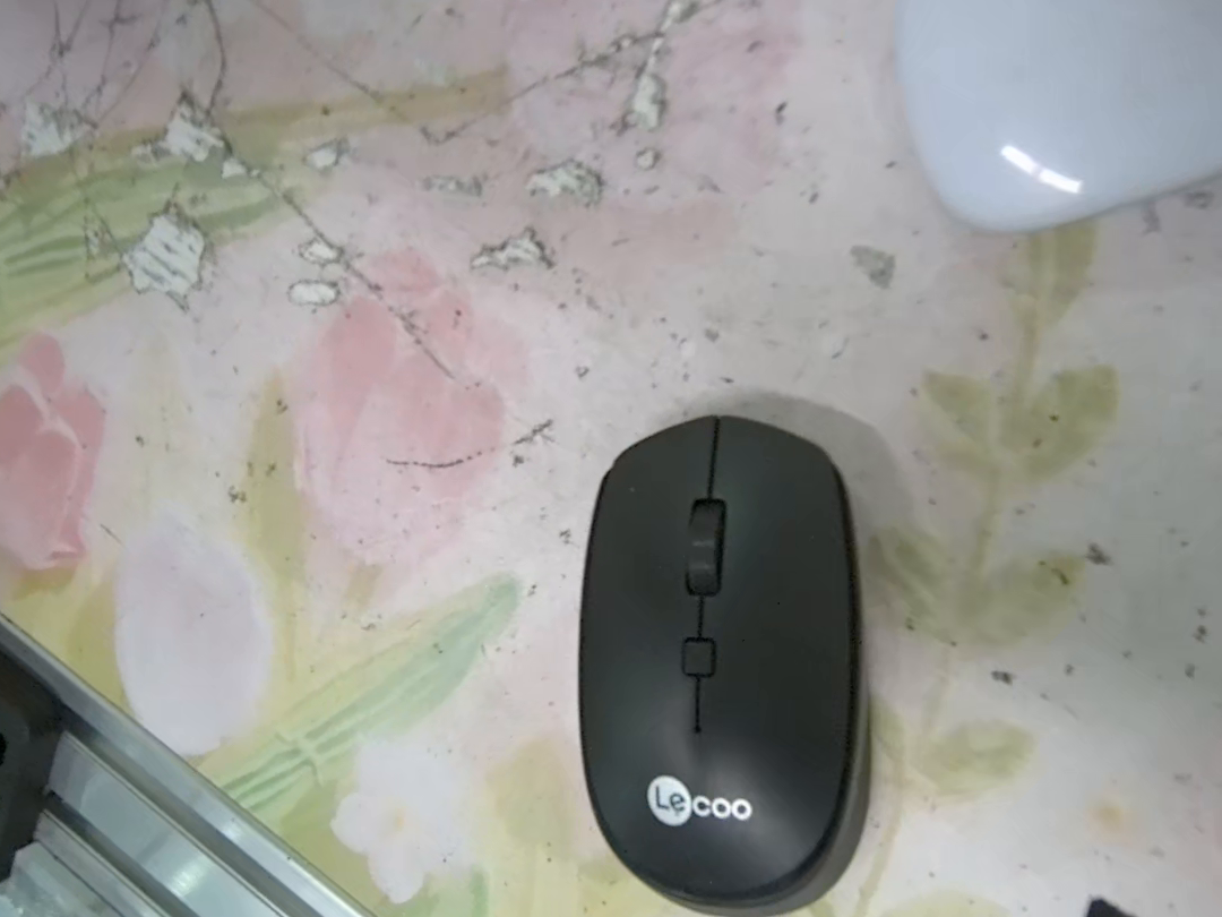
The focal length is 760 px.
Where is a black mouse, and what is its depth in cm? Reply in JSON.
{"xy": [719, 594], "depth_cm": 14.7}
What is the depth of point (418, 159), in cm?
17.7
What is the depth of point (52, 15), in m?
0.203
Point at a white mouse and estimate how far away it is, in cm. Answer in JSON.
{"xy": [1149, 24], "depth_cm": 11.2}
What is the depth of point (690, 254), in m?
0.162
